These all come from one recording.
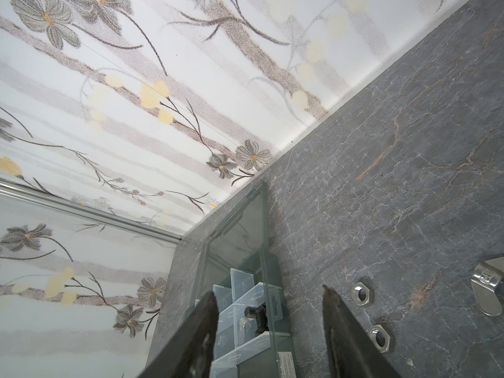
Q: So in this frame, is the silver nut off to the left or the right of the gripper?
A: right
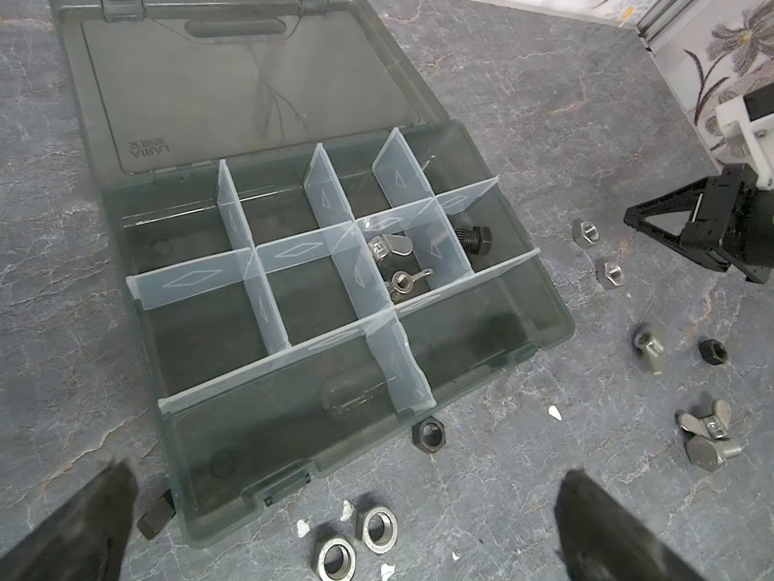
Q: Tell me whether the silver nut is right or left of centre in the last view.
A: right
